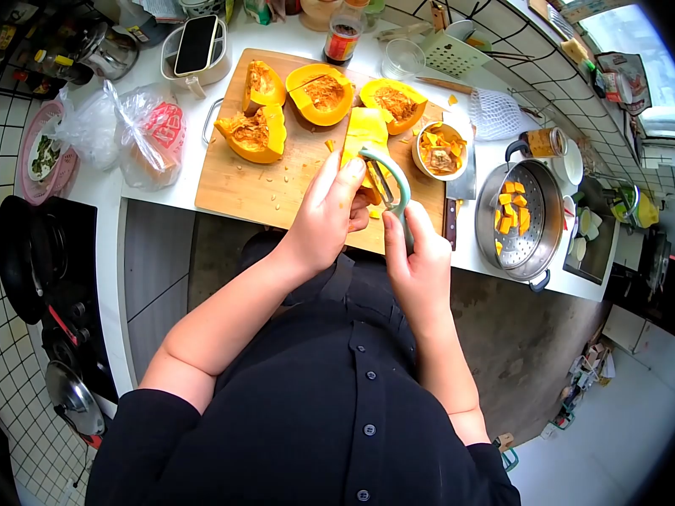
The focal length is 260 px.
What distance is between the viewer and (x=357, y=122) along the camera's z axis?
20.6cm

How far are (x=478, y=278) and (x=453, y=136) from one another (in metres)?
1.20

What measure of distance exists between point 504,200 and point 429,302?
51.5 centimetres

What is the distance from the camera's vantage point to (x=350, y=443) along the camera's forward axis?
0.15 metres

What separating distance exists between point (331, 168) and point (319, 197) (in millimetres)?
30

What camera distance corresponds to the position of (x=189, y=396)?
194 millimetres

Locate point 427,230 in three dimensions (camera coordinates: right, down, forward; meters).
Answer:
(0.081, -0.020, 0.223)

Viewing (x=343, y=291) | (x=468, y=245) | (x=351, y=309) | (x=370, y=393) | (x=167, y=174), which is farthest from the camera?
(x=468, y=245)

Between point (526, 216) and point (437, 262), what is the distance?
58.7 cm

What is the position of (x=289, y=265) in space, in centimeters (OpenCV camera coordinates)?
(-4.1, 1.1, 21.8)

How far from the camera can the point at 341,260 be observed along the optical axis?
452 mm

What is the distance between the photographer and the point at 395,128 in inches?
17.38

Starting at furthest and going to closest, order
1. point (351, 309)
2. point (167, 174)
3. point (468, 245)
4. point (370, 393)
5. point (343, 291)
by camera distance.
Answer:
point (468, 245) → point (167, 174) → point (343, 291) → point (351, 309) → point (370, 393)

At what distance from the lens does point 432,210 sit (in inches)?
21.44

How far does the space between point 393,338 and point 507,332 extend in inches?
69.36

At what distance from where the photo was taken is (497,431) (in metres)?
1.82

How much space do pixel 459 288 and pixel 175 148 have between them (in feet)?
4.95

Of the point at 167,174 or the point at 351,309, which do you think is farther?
the point at 167,174

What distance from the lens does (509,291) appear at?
145.1cm

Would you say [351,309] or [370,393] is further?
[351,309]

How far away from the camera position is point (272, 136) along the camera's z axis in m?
0.41

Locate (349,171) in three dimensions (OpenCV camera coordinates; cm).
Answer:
(1.0, -6.5, 19.9)
